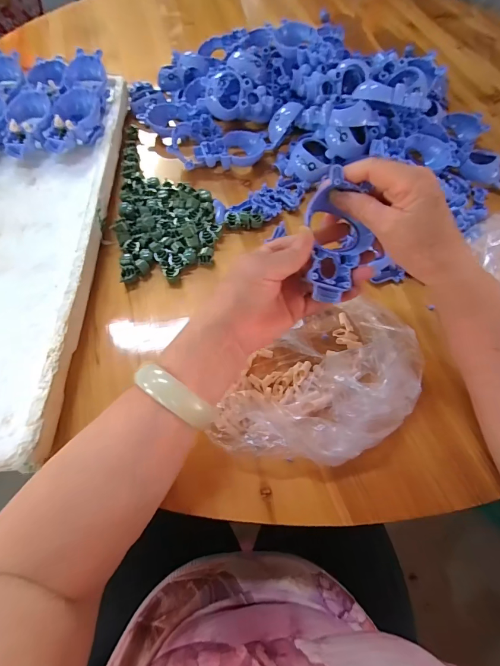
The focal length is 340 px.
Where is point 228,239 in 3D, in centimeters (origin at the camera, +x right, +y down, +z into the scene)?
(-2.6, -11.4, 41.8)

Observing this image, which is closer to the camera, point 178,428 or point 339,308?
point 178,428

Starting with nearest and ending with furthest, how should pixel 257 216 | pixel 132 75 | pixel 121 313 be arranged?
pixel 121 313 < pixel 257 216 < pixel 132 75

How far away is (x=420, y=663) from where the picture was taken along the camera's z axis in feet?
0.695

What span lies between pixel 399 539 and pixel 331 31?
1184mm

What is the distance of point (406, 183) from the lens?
9.81 inches

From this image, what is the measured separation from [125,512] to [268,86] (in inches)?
22.50

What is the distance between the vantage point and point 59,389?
0.985 ft

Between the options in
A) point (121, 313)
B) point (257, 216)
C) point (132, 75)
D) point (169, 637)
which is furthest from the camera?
point (132, 75)

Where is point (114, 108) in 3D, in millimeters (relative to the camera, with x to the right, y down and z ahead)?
(-193, -320, 488)

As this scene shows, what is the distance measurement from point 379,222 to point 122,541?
11.50 inches

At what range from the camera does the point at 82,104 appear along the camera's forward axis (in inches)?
18.24

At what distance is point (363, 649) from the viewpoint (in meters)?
0.223

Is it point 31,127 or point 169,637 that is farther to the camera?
point 31,127

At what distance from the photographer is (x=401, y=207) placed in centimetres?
25.2

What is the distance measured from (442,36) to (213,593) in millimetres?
961

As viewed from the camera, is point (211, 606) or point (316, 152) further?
point (316, 152)

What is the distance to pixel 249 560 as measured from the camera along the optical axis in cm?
36.5

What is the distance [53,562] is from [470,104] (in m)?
0.811

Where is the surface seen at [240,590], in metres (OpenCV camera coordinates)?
(-0.009, 0.246, 0.327)

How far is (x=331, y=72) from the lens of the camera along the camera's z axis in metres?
0.457

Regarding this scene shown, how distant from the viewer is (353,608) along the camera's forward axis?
0.353m

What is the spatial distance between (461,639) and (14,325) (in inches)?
44.39
